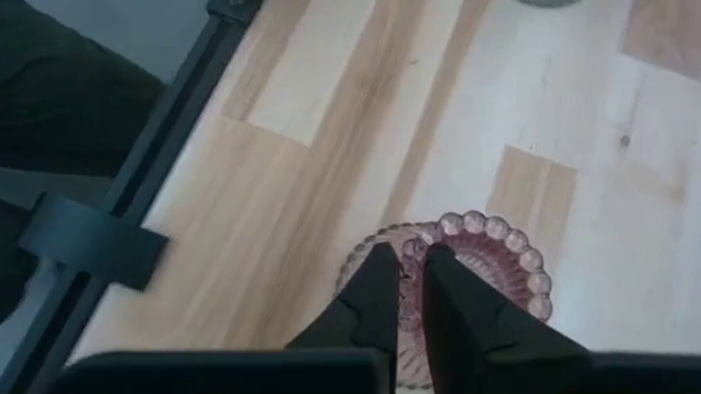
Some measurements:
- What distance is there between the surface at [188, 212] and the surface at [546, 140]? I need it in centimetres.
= 15.1
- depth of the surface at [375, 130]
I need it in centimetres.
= 18.3
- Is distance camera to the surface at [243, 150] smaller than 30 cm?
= yes
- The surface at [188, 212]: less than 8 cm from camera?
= no
